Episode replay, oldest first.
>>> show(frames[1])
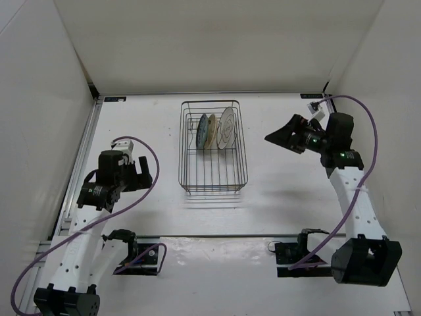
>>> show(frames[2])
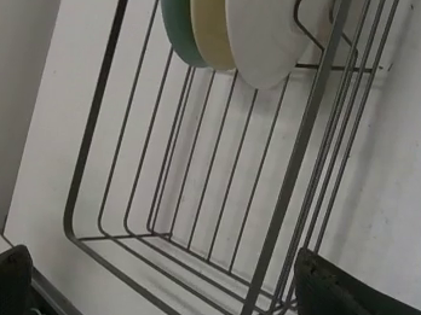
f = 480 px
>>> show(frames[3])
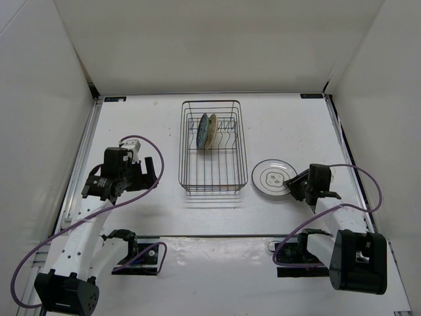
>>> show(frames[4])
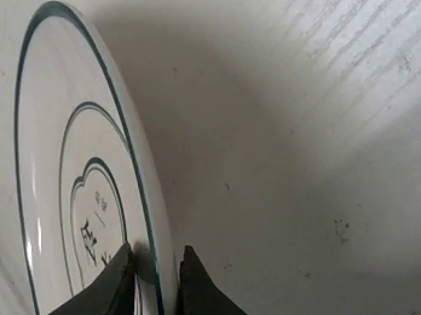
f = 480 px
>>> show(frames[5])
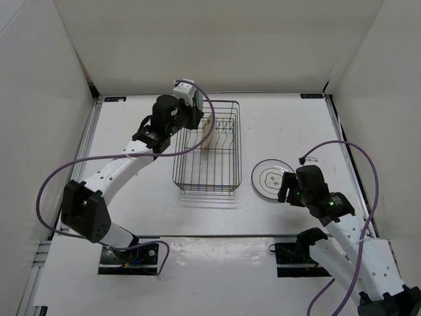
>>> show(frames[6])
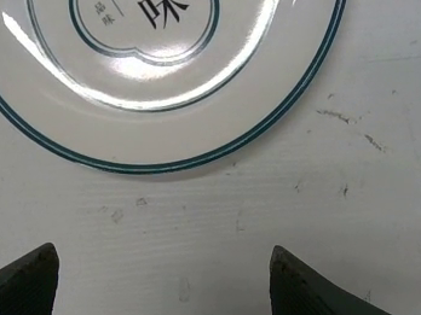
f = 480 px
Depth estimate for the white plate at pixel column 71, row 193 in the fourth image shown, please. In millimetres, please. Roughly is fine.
195
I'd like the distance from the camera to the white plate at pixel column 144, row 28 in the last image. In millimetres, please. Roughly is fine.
224
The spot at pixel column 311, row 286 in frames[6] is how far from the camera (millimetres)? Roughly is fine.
108
